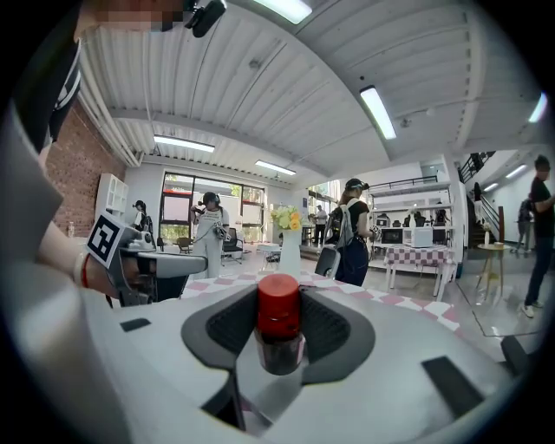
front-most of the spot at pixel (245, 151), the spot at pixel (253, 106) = The spot at pixel (253, 106).
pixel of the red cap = (278, 306)
